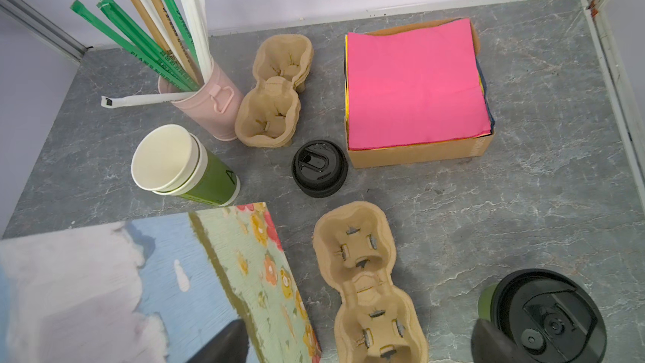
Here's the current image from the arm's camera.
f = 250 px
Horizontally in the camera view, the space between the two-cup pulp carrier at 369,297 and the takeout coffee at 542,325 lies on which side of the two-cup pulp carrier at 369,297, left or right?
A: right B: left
A
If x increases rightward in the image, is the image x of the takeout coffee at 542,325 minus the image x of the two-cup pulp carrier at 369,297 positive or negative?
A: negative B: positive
B
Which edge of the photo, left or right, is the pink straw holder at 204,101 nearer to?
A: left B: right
A
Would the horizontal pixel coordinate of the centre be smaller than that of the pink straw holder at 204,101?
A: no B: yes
A
